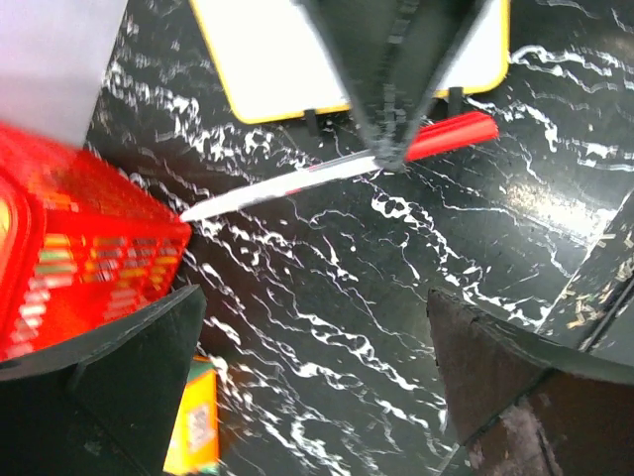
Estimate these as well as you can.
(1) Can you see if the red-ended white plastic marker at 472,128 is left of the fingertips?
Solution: no
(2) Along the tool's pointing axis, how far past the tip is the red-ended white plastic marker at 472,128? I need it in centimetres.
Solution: Close to 6.9 centimeters.
